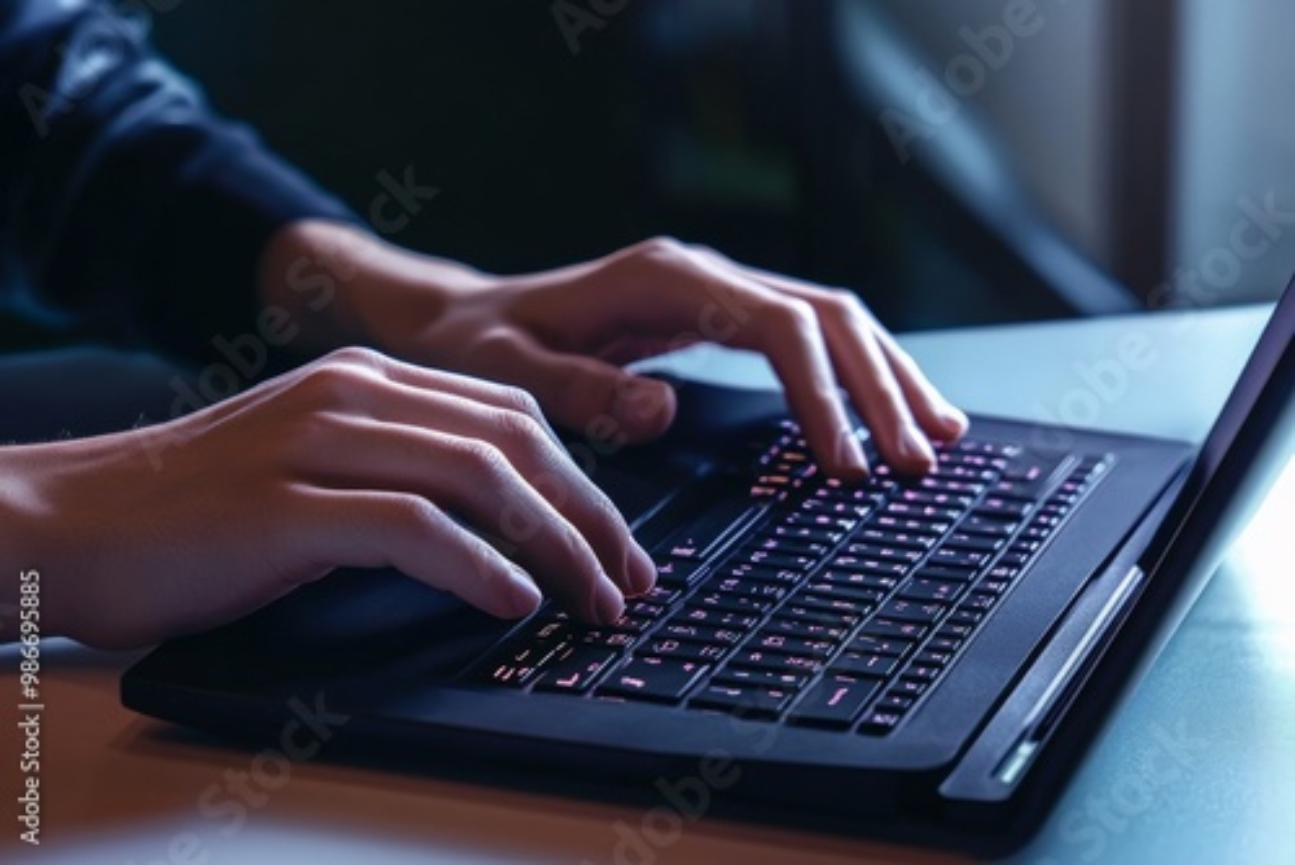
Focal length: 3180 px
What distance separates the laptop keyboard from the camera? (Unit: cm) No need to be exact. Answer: 101
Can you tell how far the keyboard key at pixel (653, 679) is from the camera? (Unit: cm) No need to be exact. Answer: 94
